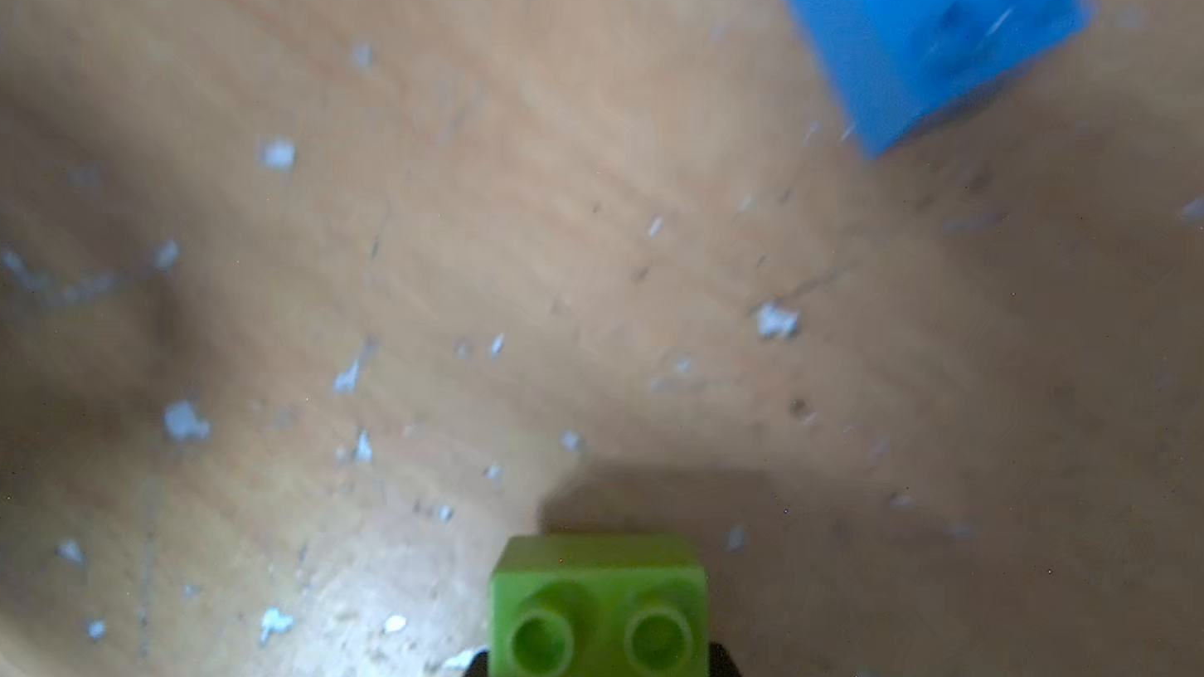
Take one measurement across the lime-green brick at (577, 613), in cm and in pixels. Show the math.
True size ~ 3.0 cm
Endpoints: (489, 615), (709, 611)
Size in pixels = sqrt((709 - 489)**2 + (615 - 611)**2) = 220 px
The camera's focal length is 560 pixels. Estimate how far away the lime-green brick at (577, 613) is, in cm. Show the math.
Distance from the camera = focal length * true size / size in pixels = 560 * 3.0 / 220 = 7.6 cm
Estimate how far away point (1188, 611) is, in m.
0.103
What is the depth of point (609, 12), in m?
0.111
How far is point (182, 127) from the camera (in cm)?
11.2
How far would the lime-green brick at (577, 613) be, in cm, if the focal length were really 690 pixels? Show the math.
Distance from the camera = focal length * true size / size in pixels = 690 * 3.0 / 220 = 9.4 cm
